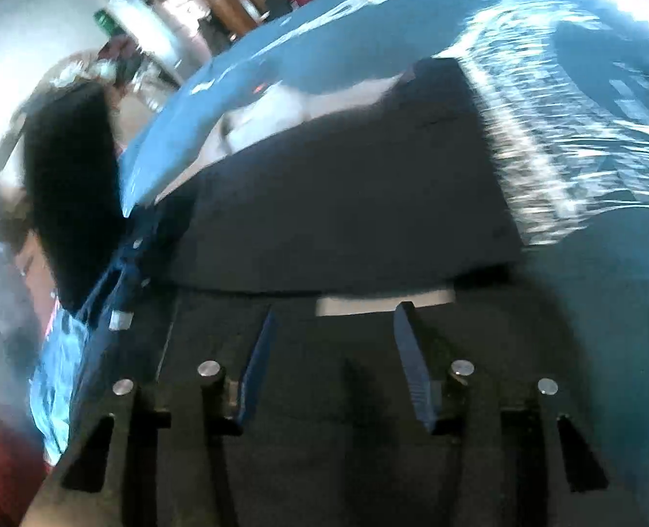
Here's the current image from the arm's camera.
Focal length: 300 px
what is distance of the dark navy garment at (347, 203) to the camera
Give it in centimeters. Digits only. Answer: 19.2
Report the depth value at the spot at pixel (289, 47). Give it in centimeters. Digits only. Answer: 46.5
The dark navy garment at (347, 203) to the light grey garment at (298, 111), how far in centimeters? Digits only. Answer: 17.7
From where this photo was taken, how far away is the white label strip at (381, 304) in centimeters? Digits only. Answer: 15.3
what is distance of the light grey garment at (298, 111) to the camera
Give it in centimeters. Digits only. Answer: 30.2
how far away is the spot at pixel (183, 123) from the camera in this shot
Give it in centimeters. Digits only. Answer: 55.3
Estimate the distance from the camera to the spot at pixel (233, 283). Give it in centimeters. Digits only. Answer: 21.7
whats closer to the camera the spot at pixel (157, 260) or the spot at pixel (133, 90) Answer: spot at pixel (157, 260)
